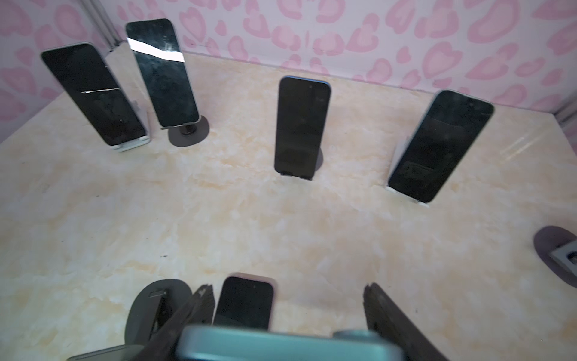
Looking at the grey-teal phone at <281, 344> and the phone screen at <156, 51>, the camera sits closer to the grey-teal phone.
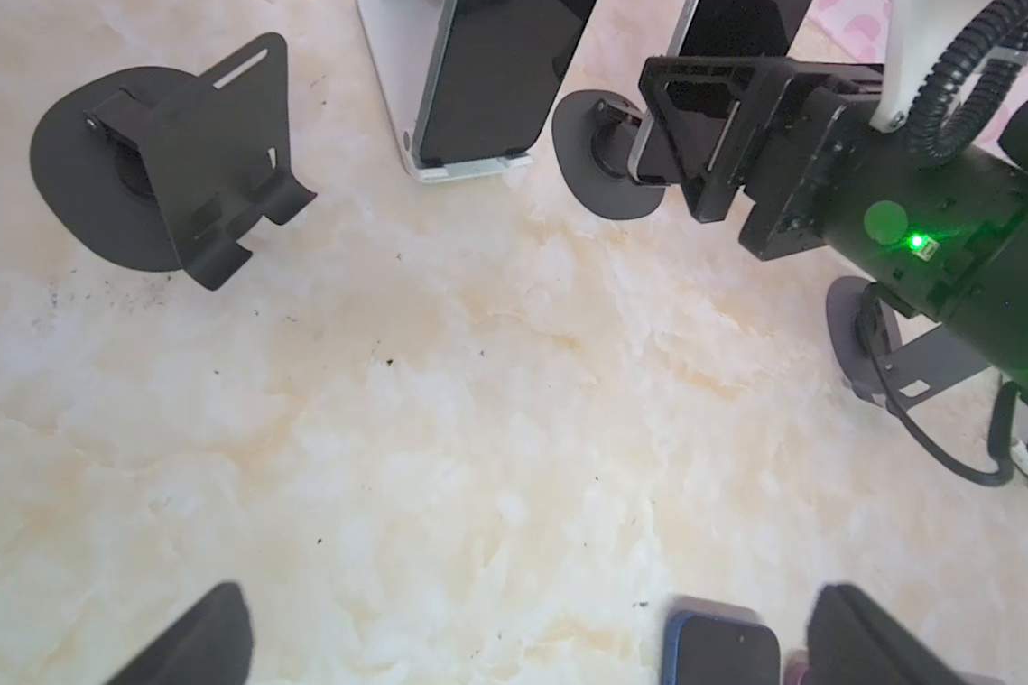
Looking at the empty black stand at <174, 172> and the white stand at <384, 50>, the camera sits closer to the empty black stand.
